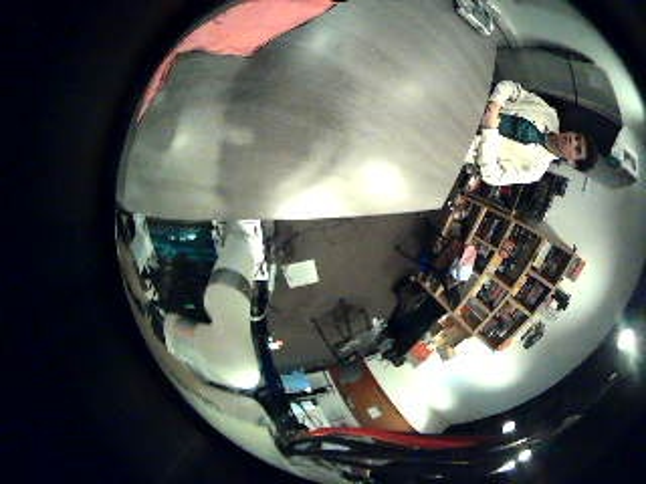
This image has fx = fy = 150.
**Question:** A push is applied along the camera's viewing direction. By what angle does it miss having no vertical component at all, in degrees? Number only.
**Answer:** 54

